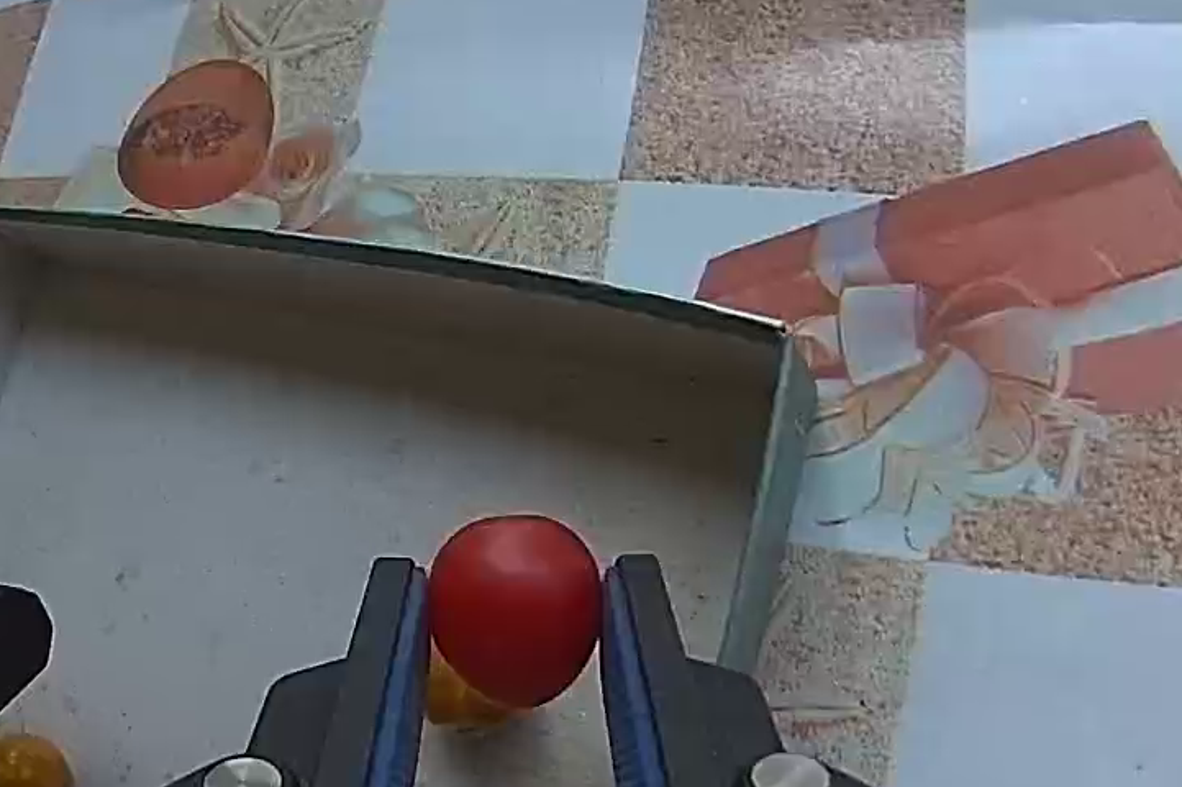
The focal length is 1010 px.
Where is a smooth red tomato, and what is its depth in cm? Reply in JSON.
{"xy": [510, 597], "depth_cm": 11.4}
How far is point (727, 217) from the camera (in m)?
0.184
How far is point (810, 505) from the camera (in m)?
0.166
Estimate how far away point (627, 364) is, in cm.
17.9
